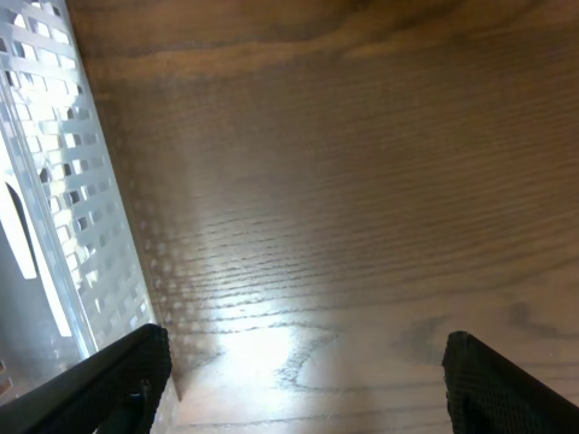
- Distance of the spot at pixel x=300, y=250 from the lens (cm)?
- Around 26.0 centimeters
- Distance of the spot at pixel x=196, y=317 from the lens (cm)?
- Around 27.2 centimeters
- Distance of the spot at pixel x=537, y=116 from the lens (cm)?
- Around 23.8 centimeters
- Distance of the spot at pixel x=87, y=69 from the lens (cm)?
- Around 23.3 centimeters
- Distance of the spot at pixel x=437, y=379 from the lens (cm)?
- Around 28.5 centimeters
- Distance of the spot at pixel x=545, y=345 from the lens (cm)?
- Around 27.8 centimeters
